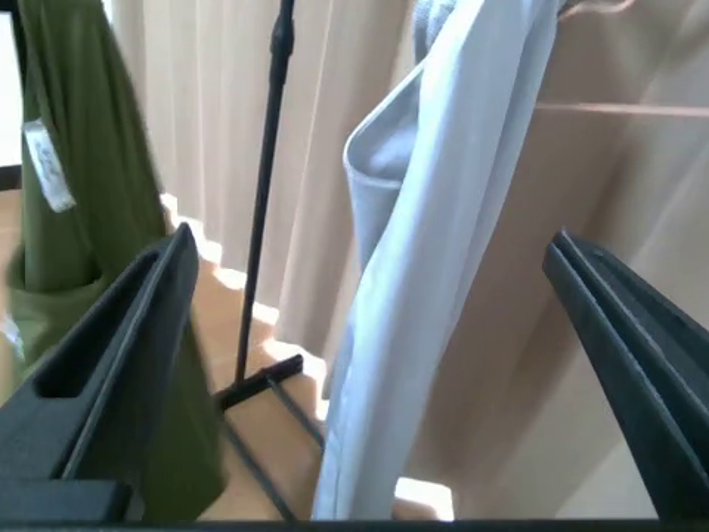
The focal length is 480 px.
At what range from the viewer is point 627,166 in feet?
1.871

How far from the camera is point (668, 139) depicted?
53.3 centimetres

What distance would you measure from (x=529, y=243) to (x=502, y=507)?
53.2 cm

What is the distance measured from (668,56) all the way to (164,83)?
1050 mm

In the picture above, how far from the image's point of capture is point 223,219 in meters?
1.234

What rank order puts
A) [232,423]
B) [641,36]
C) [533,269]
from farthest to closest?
[232,423], [533,269], [641,36]

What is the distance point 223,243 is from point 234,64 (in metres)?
0.477

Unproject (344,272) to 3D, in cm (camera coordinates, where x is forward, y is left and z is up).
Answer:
(94.9, 1.9, -1.3)

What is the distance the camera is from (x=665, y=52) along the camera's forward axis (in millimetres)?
502

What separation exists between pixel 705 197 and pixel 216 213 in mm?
1013

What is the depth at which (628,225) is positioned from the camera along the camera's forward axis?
0.594 meters

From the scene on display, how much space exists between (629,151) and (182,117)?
1008mm

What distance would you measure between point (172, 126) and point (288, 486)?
2.977ft

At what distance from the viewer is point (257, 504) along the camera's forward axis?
907mm

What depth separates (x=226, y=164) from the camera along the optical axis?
1129 millimetres

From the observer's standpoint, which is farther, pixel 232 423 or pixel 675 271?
pixel 232 423

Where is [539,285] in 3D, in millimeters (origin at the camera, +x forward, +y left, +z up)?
(701, -266, -29)

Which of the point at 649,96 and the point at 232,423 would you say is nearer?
the point at 649,96

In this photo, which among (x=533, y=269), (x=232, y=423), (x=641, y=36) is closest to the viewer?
(x=641, y=36)

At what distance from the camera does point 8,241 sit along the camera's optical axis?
138.6 cm

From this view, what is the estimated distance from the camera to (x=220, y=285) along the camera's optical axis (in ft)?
4.428

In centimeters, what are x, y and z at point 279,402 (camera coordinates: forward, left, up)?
(109.9, 17.1, -31.3)
